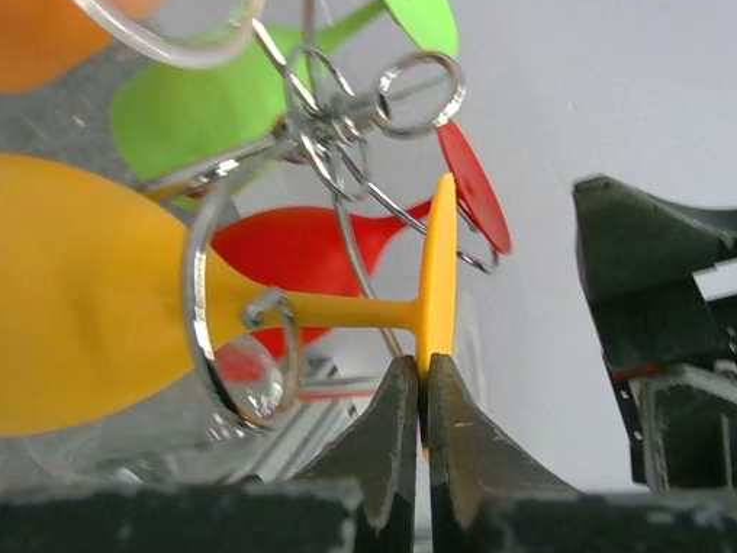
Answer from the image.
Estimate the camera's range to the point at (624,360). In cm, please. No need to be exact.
26 cm.

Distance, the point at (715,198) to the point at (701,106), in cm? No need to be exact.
9 cm.

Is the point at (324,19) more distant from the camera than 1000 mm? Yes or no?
No.

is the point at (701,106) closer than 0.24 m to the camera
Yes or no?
No.

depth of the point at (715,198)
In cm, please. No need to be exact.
57 cm.

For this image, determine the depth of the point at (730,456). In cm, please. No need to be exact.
21 cm.

